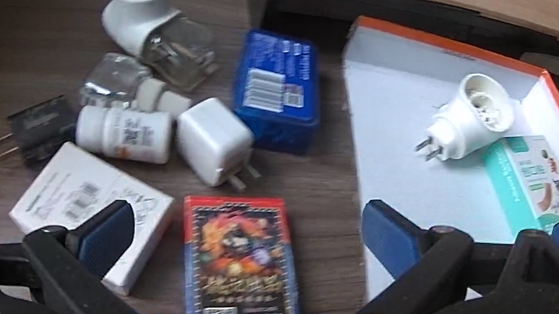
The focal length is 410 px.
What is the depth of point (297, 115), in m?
0.274
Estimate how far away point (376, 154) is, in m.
0.304
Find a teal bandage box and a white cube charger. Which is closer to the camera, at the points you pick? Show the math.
Teal bandage box: at (531, 184), depth ≈ 27.0 cm
White cube charger: at (215, 142), depth ≈ 23.7 cm
Compare the depths: 23.7 < 27.0
Closer to the camera: white cube charger
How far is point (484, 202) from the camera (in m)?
0.292
